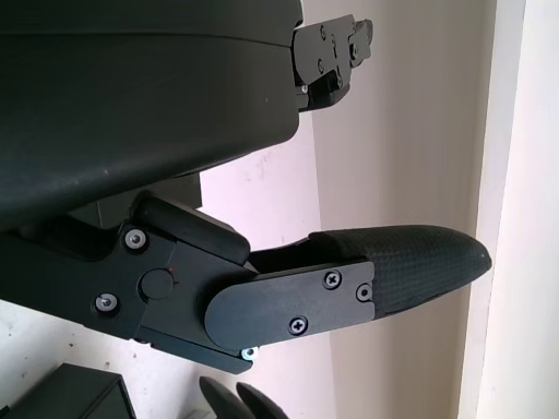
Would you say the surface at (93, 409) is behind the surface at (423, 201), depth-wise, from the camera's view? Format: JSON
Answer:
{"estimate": false}
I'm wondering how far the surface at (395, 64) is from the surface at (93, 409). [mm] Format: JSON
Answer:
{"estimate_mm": 337}
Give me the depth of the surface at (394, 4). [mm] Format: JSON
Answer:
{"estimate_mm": 351}
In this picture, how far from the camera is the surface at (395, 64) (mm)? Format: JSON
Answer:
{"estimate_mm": 365}
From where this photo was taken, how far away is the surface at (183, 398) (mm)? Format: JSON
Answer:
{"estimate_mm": 222}
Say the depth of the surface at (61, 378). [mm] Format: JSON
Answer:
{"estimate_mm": 141}
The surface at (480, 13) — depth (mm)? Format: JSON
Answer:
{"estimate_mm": 323}
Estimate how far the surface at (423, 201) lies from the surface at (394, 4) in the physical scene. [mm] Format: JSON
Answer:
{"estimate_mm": 165}
